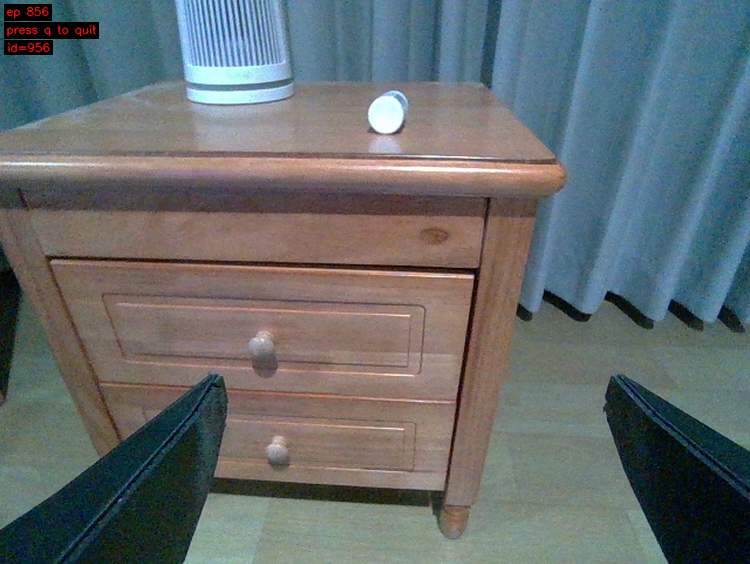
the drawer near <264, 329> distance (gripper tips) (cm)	34.8
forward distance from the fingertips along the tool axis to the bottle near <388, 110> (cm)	32.2
